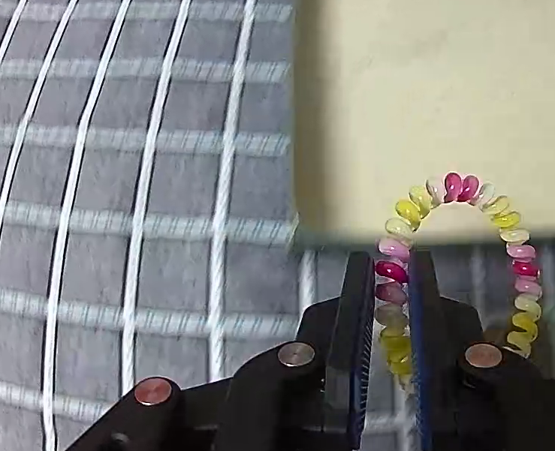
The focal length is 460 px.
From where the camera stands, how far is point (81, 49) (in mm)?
238

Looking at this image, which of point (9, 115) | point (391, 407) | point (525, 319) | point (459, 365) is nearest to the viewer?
point (459, 365)

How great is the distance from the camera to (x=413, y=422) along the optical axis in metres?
0.18

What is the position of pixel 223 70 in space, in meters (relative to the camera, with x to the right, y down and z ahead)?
(-0.031, -0.079, 0.234)

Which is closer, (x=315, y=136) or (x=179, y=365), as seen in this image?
(x=179, y=365)

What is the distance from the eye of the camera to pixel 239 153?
0.22m

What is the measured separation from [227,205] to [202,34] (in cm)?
10.1

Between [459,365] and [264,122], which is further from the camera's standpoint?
[264,122]

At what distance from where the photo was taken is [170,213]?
0.21 metres

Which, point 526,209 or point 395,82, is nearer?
point 526,209

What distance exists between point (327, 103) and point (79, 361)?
172mm

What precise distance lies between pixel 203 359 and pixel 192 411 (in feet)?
0.40

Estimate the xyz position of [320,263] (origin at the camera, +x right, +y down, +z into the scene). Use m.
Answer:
(0.018, 0.017, 0.203)

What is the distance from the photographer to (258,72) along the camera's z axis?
234 millimetres

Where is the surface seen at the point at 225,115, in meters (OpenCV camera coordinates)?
(-0.027, -0.054, 0.226)

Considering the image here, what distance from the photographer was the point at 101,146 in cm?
22.0

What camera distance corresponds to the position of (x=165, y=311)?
198 millimetres

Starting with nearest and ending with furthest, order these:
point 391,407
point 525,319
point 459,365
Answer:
point 459,365, point 525,319, point 391,407

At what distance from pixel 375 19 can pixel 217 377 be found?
20.6cm

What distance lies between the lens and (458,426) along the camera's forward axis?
6.5cm

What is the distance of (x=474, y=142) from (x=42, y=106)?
0.23 meters

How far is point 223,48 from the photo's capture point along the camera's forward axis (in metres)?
0.24

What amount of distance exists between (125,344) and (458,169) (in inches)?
6.98
